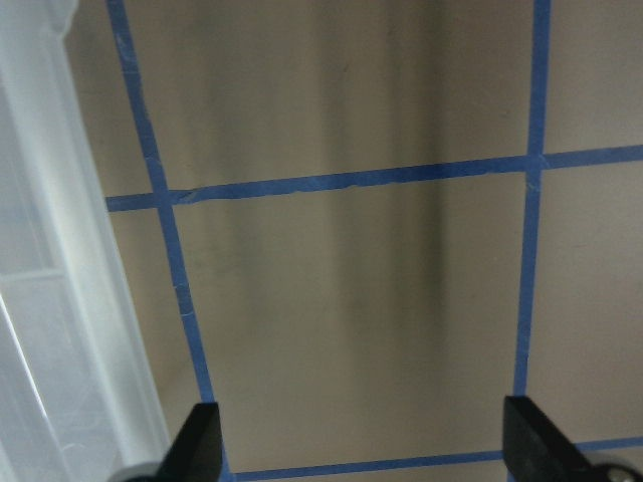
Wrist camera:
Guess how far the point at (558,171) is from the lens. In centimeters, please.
Roughly 29.4 cm.
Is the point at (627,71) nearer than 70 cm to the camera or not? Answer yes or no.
Yes
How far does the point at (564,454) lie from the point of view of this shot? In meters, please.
It's about 0.112 m away.
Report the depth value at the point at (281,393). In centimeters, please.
It's roughly 35.2 cm from the lens.
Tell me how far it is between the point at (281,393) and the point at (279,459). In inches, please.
My estimate is 2.6 in.
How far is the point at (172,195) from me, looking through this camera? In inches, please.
The point at (172,195) sits about 11.6 in away.
